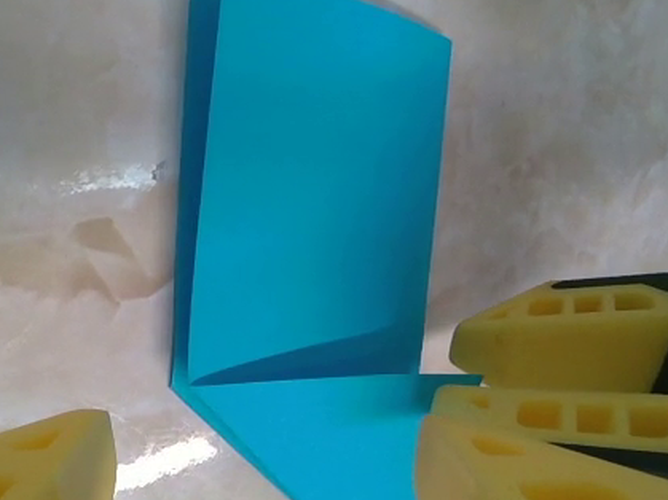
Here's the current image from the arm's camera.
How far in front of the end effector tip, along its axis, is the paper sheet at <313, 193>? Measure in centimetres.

The paper sheet at <313, 193>: 9.2 centimetres.

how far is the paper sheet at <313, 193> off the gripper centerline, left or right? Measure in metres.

For the paper sheet at <313, 193>: 0.013 metres right.

